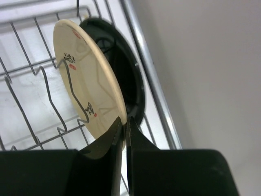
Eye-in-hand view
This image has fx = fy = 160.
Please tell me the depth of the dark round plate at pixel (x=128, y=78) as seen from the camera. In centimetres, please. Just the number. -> 16.1
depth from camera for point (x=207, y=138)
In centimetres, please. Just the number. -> 33.5
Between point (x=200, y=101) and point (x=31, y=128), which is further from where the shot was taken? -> point (x=200, y=101)
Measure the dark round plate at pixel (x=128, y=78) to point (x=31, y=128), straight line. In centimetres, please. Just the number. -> 18.9
